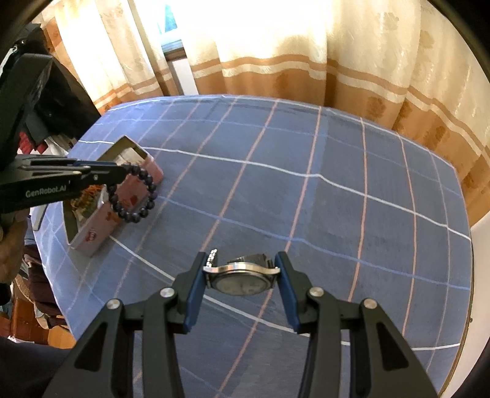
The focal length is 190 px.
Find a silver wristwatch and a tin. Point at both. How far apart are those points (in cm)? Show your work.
Silver wristwatch: pixel (241, 278), depth: about 9.8 cm
Tin: pixel (92, 236), depth: about 22.0 cm
Offset across the image: about 22.7 cm
Depth offset = 22.0 - 9.8 = 12.2 cm
Straight-line distance = sqrt(offset across the image^2 + depth offset^2) = sqrt(22.7^2 + 12.2^2) = 25.8 cm
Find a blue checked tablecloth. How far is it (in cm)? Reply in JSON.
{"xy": [337, 214], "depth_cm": 20.4}
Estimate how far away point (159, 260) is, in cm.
21.2
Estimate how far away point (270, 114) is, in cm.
31.9
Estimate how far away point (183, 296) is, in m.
0.073
